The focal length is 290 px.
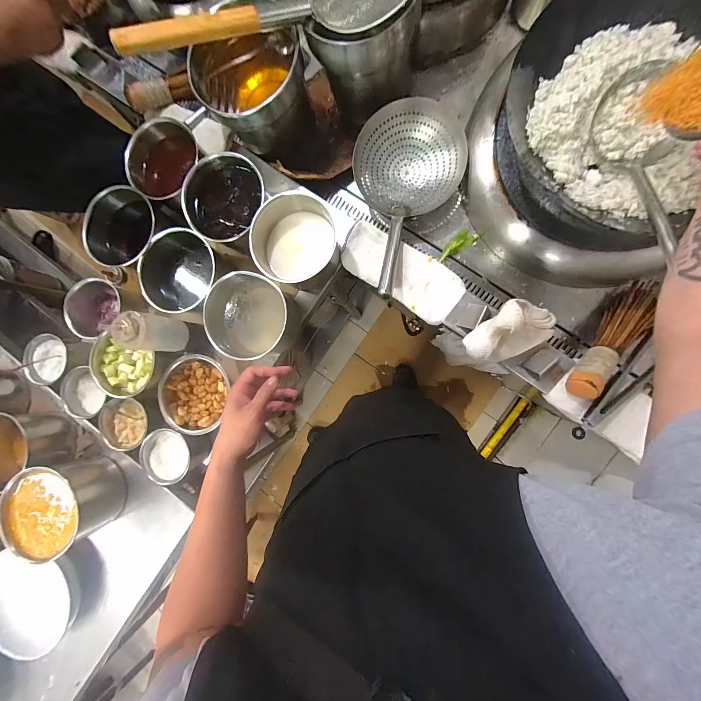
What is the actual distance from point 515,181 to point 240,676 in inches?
29.75

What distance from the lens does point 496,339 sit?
0.541 m

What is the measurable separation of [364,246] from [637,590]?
63.3cm

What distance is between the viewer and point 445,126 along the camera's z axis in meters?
0.629

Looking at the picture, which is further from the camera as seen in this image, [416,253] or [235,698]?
[416,253]

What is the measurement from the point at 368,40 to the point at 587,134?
0.437m

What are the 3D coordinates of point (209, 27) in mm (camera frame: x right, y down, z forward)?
(-229, -527, 480)

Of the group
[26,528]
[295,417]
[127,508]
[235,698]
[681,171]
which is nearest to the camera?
[235,698]

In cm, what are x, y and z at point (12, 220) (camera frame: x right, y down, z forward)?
(-193.2, -74.3, 168.4)

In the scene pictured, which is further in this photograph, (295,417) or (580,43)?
(295,417)

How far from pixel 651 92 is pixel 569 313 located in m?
0.379

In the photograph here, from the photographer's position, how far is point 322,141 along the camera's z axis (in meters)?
0.791

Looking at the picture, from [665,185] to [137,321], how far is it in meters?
0.936

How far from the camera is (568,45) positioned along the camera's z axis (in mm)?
501

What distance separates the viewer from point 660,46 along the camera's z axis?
0.492 m

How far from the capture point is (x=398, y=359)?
1402 millimetres

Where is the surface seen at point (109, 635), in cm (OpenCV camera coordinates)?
(-53.1, 62.8, 64.9)

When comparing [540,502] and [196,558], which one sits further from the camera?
[196,558]

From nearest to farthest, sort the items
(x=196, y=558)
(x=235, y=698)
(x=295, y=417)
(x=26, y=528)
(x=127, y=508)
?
(x=235, y=698) → (x=196, y=558) → (x=26, y=528) → (x=127, y=508) → (x=295, y=417)

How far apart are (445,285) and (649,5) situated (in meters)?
0.529

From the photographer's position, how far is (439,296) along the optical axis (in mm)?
631

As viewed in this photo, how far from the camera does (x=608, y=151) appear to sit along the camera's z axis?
0.532 m

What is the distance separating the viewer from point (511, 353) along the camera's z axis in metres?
0.569
